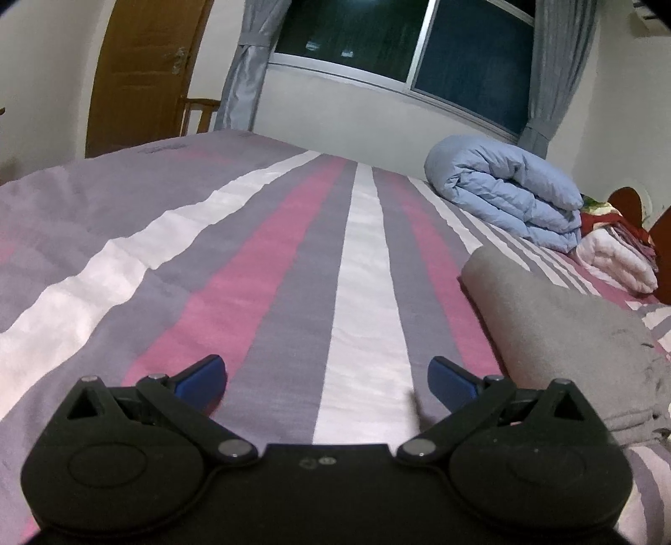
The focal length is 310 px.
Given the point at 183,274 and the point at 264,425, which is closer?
the point at 264,425

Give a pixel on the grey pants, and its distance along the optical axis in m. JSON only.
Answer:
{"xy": [557, 331], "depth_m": 0.196}

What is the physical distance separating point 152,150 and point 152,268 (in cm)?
52.2

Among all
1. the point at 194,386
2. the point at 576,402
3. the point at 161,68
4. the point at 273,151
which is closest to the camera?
the point at 576,402

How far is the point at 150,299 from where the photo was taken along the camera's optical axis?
18.2 centimetres

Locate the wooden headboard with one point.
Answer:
(628, 201)

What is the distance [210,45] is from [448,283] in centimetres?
188.2

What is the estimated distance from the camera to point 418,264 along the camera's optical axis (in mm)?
360

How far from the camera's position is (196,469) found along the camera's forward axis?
0.161 feet

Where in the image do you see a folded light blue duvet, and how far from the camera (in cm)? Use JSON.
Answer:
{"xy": [503, 189], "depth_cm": 80.2}

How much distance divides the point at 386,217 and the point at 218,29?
1721mm

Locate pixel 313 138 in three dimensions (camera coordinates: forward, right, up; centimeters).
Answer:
(160.1, -8.9, 81.5)

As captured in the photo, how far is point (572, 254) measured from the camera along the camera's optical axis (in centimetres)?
84.5

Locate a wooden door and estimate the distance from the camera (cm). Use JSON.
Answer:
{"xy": [138, 71], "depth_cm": 133.2}

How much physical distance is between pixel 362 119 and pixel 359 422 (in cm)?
172.3

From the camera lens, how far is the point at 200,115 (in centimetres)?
150.2

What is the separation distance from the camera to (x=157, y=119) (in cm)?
149.2

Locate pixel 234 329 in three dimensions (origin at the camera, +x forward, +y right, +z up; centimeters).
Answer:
(18.1, -5.7, -2.6)

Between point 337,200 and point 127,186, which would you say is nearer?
point 127,186

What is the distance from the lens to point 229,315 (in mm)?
191

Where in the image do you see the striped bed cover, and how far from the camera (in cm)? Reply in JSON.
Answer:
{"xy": [268, 268], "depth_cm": 25.7}

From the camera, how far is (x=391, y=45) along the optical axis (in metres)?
1.371
